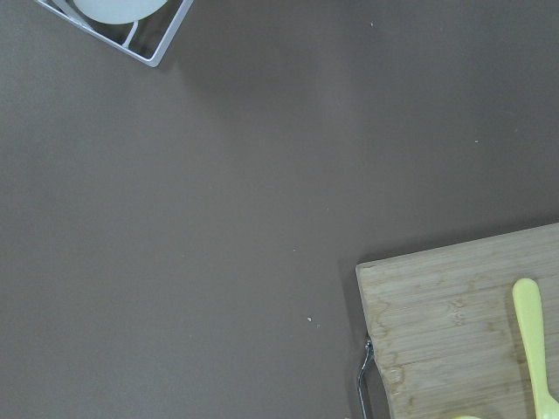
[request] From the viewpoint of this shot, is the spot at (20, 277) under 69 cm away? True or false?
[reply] true
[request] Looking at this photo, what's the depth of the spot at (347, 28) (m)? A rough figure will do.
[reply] That's 0.35 m.
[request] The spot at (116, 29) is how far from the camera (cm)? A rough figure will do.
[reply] 33 cm.
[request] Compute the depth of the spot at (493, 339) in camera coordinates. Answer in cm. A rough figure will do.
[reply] Around 33 cm.
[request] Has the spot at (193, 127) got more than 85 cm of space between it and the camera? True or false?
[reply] false
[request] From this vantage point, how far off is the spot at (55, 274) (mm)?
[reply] Its depth is about 340 mm.
